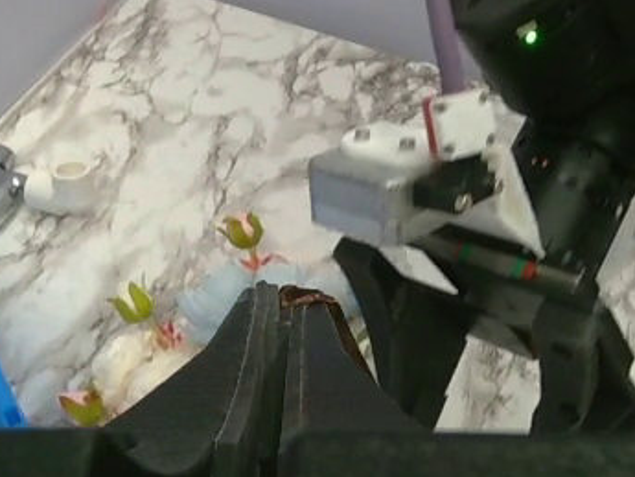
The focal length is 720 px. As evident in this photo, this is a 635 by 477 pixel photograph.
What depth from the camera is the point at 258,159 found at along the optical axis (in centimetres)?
69.9

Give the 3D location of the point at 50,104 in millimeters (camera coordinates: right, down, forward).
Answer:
(-269, -136, 722)

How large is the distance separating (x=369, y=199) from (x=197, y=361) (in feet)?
0.463

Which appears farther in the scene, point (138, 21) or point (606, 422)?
point (138, 21)

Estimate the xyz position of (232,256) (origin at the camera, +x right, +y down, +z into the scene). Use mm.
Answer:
(-72, 15, 614)

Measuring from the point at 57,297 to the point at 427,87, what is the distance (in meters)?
0.440

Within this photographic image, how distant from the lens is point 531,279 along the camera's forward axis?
0.260 m

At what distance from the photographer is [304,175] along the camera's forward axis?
0.693m

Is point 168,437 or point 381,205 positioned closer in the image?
point 168,437

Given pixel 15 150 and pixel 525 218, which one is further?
pixel 15 150

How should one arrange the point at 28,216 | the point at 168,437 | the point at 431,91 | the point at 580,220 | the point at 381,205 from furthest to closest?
the point at 431,91, the point at 28,216, the point at 580,220, the point at 381,205, the point at 168,437

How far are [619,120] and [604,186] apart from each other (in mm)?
29

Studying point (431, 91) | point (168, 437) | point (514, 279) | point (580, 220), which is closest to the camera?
point (168, 437)

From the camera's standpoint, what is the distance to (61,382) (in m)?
0.550

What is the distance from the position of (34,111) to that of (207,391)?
69.5 cm

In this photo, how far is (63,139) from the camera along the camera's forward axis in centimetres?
69.5

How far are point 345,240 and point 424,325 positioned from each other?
0.184 feet

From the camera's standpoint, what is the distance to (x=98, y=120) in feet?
2.345

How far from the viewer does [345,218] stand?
0.248 m

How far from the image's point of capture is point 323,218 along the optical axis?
256mm

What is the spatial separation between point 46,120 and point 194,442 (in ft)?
2.297

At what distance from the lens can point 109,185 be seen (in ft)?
2.187

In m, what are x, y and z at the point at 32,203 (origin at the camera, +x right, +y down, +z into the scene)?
(-0.248, -0.031, 0.623)
